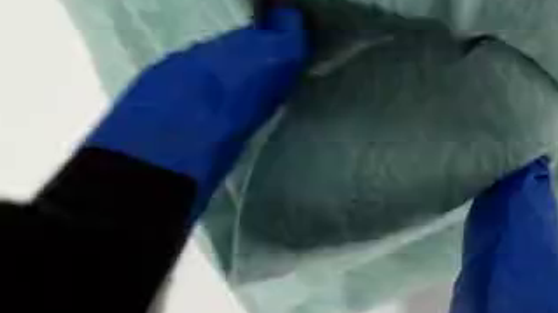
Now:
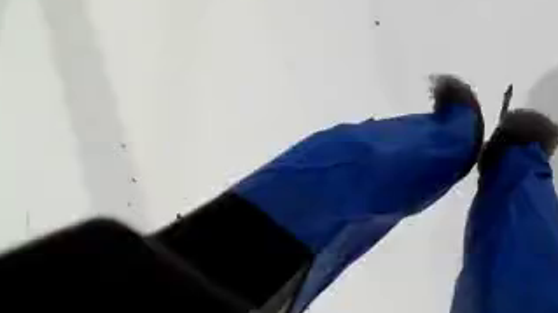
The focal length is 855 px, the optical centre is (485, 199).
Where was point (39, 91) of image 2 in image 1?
out of view
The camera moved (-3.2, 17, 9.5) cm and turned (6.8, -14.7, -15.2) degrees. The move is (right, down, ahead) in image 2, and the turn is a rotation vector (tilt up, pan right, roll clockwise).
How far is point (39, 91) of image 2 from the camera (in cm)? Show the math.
Same point in image 1: out of view, so can't triangulate
Estimated depth ≈ 33.9 cm
